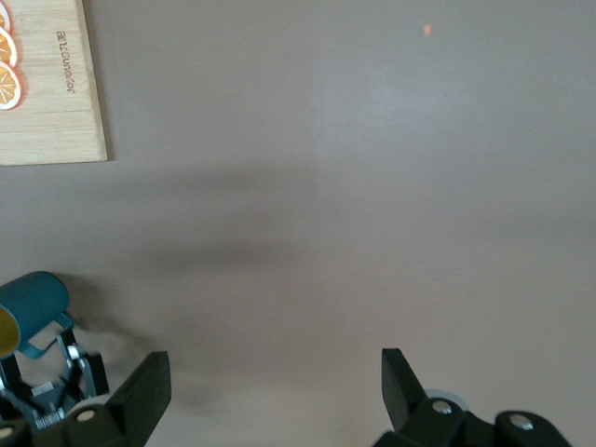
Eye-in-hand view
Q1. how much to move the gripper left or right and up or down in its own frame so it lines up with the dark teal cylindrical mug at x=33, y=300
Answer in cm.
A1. left by 32.8 centimeters; down by 7.1 centimeters

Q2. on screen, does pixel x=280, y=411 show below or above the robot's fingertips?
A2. below

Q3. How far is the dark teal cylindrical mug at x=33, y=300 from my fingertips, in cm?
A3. about 44.4 centimeters

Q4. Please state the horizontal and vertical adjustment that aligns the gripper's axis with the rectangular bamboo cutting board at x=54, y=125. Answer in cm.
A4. left by 29.4 centimeters; up by 15.1 centimeters

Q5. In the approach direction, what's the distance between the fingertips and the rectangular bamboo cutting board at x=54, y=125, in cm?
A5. about 30.5 centimeters

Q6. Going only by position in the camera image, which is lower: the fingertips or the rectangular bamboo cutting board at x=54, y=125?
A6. the fingertips

